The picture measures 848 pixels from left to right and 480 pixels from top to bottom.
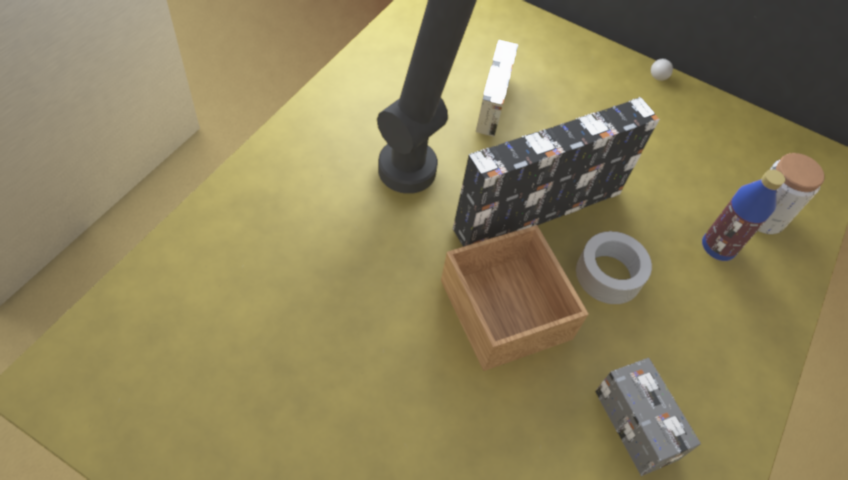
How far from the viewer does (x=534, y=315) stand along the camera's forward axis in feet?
3.68

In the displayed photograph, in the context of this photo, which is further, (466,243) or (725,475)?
(466,243)

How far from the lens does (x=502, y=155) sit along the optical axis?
104.5 cm

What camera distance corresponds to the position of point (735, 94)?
1.48 metres

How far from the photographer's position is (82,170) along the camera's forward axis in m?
2.02

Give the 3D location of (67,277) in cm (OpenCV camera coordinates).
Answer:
(-105.3, 11.1, 206.7)

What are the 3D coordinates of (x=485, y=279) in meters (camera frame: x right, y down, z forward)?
(0.101, 0.065, 1.152)

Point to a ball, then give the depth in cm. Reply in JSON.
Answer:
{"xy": [661, 69], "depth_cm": 142.8}

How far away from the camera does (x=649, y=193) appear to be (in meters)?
1.29

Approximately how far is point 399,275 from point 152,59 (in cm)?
131.4

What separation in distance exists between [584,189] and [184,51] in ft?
6.40

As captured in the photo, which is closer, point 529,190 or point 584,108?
point 529,190

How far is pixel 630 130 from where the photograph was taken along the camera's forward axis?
110.2cm

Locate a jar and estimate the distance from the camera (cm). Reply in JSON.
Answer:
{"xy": [793, 190], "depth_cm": 116.1}

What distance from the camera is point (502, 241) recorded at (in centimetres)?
110.3

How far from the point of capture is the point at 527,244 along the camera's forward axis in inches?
45.15

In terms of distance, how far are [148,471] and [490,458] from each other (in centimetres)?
46.8

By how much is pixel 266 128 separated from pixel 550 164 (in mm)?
542

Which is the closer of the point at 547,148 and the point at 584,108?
the point at 547,148
